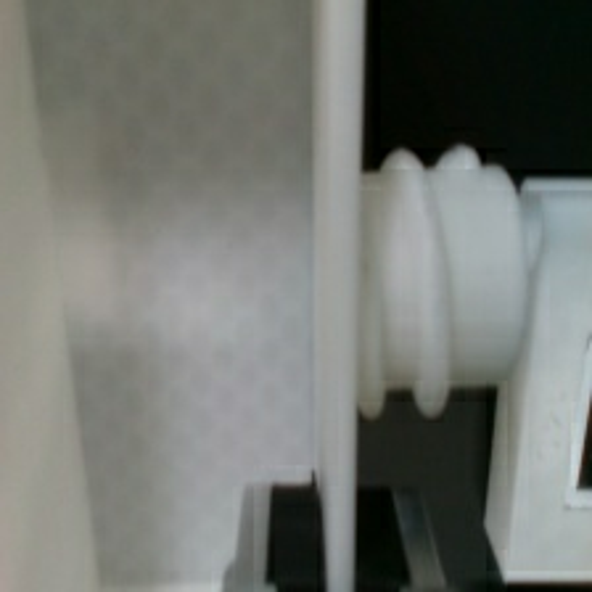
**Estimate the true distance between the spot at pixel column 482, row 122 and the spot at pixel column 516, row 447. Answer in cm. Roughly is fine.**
Around 4cm

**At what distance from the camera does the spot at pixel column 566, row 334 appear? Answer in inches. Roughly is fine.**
Around 4in

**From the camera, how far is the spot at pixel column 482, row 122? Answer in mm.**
Around 92mm

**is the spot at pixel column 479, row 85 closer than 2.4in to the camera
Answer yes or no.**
No

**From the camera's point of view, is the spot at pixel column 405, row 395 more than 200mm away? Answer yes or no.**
No

